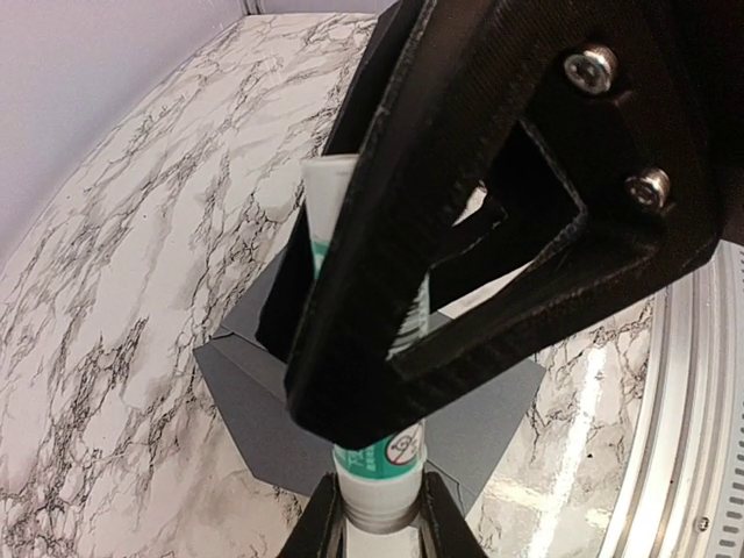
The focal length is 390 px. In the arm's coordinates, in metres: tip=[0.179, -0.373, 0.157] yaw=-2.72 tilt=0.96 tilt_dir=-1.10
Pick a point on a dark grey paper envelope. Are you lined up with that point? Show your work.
Dark grey paper envelope: at (469, 435)
Going straight down, the gripper lands at: (382, 490)
Offset right in the image: about 0.043 m
Offset up in the image: about 0.034 m
Image right, in the arm's axes = (cos(yaw), sin(yaw)) = (cos(-2.72), sin(-2.72)) = (-0.912, -0.409)
Image up, in the arm's axes = (-sin(yaw), cos(yaw)) = (0.409, -0.912)
Move = offset right * image right + offset up * image up = 0.043 * (-0.912, -0.409) + 0.034 * (0.409, -0.912) = (-0.025, -0.049) m
New position = tip + move = (0.179, -0.373) + (-0.025, -0.049) = (0.154, -0.422) m
Distance to move = sqrt((-0.025)^2 + (-0.049)^2) = 0.055 m
Lined up (within 0.02 m)? 0.055 >= 0.02, so no
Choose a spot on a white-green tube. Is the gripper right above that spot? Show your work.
White-green tube: at (378, 476)
Going straight down, the gripper lands at: (382, 490)
Offset right in the image: about 0.002 m
Offset up in the image: about 0.004 m
Image right, in the arm's axes = (cos(yaw), sin(yaw)) = (cos(-2.72), sin(-2.72)) = (-0.912, -0.409)
Image up, in the arm's axes = (-sin(yaw), cos(yaw)) = (0.409, -0.912)
Move = offset right * image right + offset up * image up = 0.002 * (-0.912, -0.409) + 0.004 * (0.409, -0.912) = (0.000, -0.004) m
New position = tip + move = (0.179, -0.373) + (0.000, -0.004) = (0.179, -0.377) m
Distance to move = sqrt(0.000^2 + (-0.004)^2) = 0.004 m
Lined up (within 0.02 m)? 0.004 < 0.02, so yes
